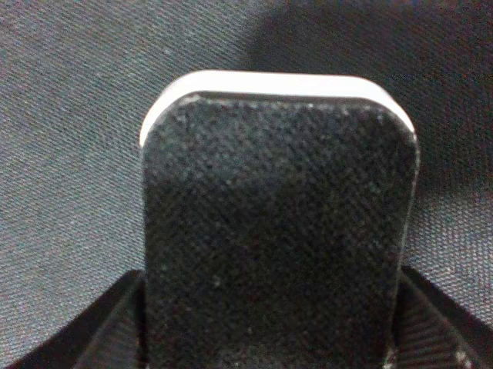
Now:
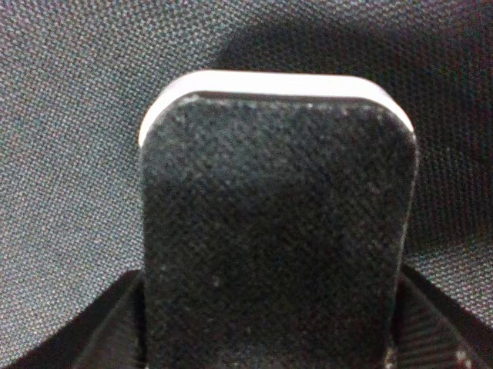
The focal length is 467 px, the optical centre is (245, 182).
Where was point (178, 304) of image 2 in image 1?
moved
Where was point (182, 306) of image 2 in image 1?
moved
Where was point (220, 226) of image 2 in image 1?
moved
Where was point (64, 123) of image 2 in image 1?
hidden
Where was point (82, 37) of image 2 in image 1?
hidden
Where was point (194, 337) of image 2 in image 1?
moved
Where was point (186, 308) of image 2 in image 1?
moved
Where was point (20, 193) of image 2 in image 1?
hidden
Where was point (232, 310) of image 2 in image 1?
moved
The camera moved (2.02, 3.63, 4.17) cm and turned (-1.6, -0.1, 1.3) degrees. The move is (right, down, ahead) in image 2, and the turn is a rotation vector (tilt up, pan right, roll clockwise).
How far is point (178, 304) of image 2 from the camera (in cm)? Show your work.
Match in image 1: it moved, so can't triangulate
Depth ≈ 10.0 cm
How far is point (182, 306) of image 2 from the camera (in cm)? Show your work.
Match in image 1: it moved, so can't triangulate
Depth ≈ 10.0 cm
